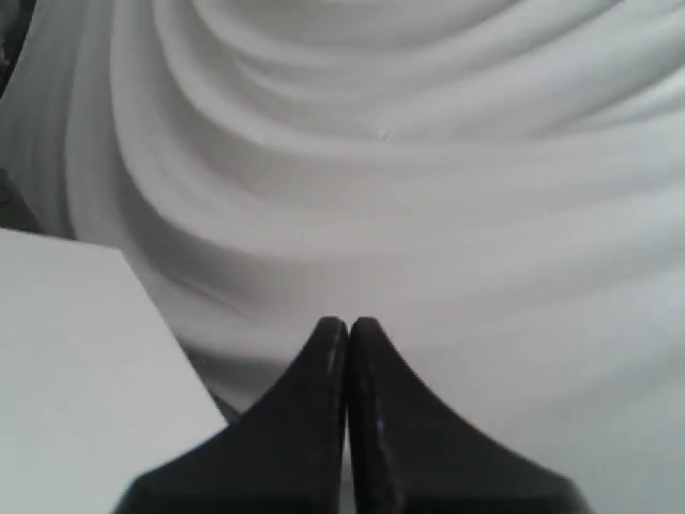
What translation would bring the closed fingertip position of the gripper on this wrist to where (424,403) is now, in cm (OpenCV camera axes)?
(1.1, -0.9, -4.1)

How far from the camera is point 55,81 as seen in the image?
127.2 centimetres

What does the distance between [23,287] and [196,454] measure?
2.180 ft

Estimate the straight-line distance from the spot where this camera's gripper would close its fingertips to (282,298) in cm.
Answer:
79.9

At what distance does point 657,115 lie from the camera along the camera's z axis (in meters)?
0.75

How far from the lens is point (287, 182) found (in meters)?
0.90

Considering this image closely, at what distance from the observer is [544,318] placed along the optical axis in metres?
0.76

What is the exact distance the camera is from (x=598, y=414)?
706 mm

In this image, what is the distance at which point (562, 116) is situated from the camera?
2.653 ft

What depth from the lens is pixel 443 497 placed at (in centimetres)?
5.2

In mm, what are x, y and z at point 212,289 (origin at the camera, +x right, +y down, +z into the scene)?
(-235, 98, 964)

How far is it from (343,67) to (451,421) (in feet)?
2.83

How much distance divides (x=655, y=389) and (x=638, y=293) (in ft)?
0.41

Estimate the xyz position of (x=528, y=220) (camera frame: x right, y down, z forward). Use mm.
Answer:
(280, -24, 794)

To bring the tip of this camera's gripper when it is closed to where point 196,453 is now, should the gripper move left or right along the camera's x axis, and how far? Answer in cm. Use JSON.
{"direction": "left", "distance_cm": 1.8}

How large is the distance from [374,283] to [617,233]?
36.3cm

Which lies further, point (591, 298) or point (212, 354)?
point (212, 354)

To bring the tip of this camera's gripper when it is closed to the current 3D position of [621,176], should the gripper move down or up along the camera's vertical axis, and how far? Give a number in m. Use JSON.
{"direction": "up", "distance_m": 0.118}

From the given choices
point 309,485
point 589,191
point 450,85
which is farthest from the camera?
point 450,85

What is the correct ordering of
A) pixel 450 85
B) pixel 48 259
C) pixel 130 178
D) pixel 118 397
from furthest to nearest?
1. pixel 130 178
2. pixel 450 85
3. pixel 48 259
4. pixel 118 397

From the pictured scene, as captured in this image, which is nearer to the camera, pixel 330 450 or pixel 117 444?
pixel 330 450

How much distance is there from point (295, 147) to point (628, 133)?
1.638 ft

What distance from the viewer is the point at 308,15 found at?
0.89 m

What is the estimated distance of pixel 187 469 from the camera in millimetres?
58

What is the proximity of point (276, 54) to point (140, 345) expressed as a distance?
0.54 metres

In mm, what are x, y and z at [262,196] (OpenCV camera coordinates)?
(-138, -69, 925)
